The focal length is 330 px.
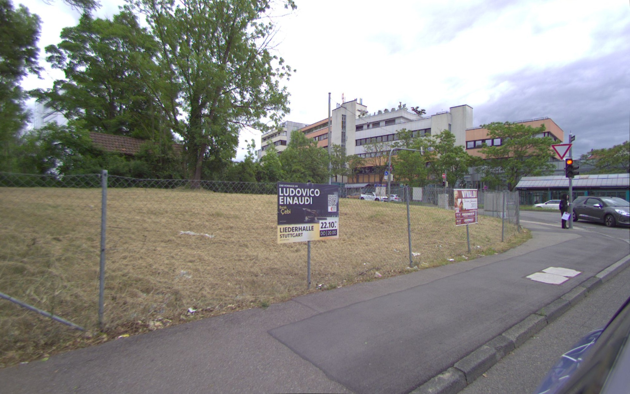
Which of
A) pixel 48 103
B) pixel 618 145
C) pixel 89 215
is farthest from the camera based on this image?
pixel 618 145

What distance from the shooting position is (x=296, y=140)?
3418cm

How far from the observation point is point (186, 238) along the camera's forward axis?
649 centimetres

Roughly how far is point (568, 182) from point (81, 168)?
49.8m

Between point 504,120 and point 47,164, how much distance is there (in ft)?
210

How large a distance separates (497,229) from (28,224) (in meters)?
12.2

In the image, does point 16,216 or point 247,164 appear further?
point 247,164

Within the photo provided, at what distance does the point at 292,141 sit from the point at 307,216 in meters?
30.4

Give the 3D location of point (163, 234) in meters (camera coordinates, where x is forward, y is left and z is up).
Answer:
(6.39, 2.89, -0.77)

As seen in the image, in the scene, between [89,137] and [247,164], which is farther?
[247,164]

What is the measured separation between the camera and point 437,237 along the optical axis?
9.29m

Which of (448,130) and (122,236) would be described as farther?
(448,130)

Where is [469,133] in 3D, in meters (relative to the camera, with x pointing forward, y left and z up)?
(66.20, -32.19, 11.64)

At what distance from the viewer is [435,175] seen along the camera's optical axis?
6538 cm

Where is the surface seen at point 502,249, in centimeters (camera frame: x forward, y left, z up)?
(846, -498, -141)

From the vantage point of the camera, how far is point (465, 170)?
2518 inches

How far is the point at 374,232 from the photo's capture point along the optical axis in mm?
9324

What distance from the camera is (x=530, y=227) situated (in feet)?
44.5

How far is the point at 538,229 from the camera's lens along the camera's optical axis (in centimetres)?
1309

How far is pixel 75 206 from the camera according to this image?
24.2 feet

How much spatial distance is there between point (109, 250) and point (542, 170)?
185 feet

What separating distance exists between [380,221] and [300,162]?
23.3m

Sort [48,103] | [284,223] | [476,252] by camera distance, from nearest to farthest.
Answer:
[284,223] → [476,252] → [48,103]
